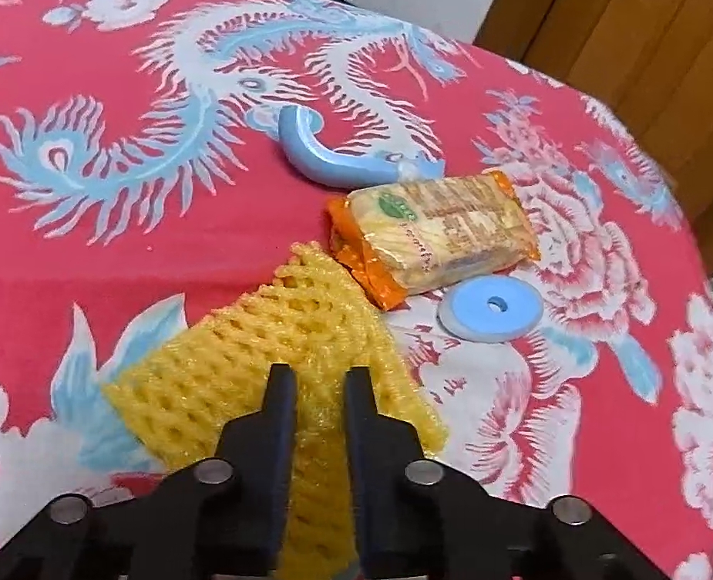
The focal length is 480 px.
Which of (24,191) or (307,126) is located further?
(307,126)

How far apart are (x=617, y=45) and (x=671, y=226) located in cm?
126.0

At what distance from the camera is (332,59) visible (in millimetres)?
267

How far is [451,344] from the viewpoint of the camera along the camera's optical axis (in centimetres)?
17.2

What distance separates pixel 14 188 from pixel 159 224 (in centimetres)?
6.5

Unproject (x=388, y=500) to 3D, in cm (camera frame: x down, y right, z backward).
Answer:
(3.7, 0.6, -7.8)

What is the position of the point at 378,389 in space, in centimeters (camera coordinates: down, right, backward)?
(2.9, 0.7, -13.9)

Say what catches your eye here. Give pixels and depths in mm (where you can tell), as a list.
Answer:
- yellow foam fruit net [250, 354]
- flat blue disc [493, 309]: 188 mm
- orange wrapper [432, 230]: 170 mm

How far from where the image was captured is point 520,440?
0.514ft

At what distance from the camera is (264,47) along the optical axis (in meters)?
0.25

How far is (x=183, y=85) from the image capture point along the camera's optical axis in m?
0.21

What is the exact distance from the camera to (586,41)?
1227 mm

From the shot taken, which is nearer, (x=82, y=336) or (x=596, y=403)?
(x=82, y=336)

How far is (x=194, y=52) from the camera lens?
23.0cm

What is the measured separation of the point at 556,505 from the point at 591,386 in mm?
128

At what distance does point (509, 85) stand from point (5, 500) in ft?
1.26

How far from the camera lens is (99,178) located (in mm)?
163

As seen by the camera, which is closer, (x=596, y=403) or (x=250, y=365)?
(x=250, y=365)
